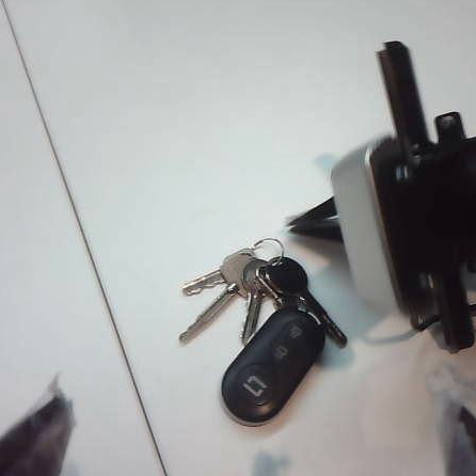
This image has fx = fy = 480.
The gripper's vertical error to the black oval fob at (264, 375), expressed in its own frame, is 4 inches down.
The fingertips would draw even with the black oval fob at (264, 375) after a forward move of 5 inches.
